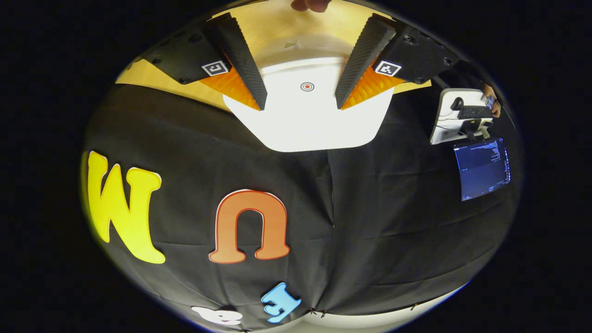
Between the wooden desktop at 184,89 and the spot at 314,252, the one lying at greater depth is the spot at 314,252.
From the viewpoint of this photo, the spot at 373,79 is eight centimetres away.
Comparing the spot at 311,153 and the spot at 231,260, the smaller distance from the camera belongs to the spot at 231,260.
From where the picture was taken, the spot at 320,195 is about sixty-eight centimetres away.
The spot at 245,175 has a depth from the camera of forty-five centimetres.
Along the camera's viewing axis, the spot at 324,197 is sixty-nine centimetres out.
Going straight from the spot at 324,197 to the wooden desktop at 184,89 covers eighty centimetres.
